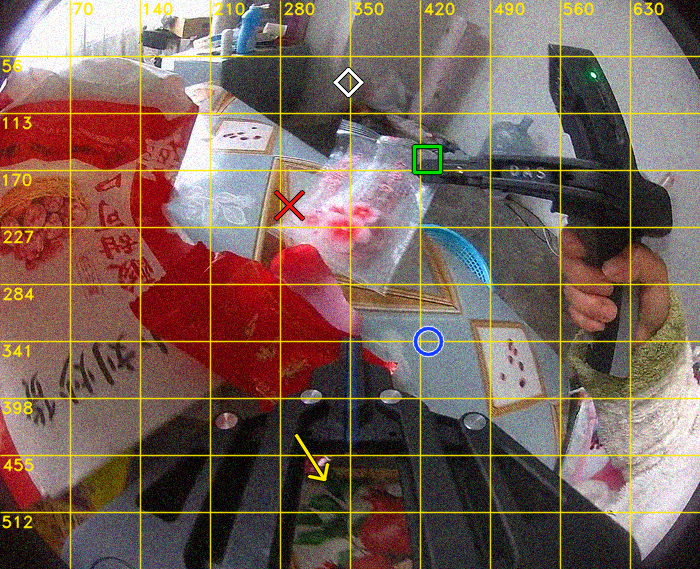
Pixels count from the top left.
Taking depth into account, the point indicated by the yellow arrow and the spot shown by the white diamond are 145.3cm apart.
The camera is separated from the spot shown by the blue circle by 15.0cm.
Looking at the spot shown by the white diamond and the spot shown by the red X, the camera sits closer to the spot shown by the red X.
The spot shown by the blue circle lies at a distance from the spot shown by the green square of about 13.1cm.
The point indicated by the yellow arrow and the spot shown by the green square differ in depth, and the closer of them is the point indicated by the yellow arrow.
